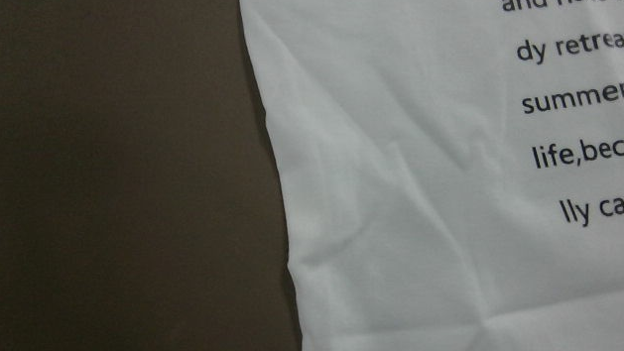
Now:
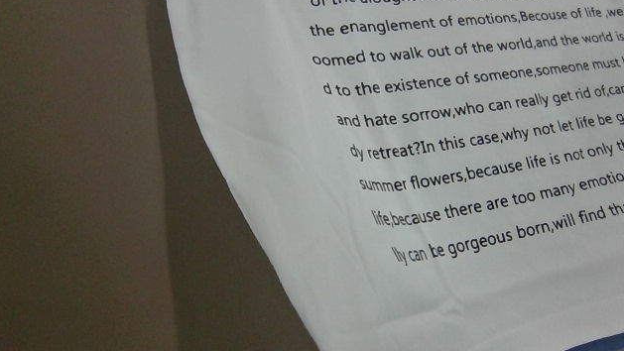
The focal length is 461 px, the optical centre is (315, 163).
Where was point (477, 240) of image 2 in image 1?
out of view
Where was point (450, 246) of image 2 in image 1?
out of view
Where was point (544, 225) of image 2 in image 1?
out of view
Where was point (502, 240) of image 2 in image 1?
out of view
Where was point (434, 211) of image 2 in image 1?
out of view
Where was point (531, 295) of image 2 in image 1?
out of view
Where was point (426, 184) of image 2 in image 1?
out of view
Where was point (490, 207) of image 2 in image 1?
out of view
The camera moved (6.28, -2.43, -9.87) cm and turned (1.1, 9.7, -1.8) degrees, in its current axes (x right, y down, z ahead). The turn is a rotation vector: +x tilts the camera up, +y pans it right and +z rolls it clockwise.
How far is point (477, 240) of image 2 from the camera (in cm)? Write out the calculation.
In image 1: out of view, so can't triangulate
Depth by eye ≈ 29.0 cm
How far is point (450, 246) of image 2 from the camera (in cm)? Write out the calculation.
In image 1: out of view, so can't triangulate
Depth by eye ≈ 28.5 cm
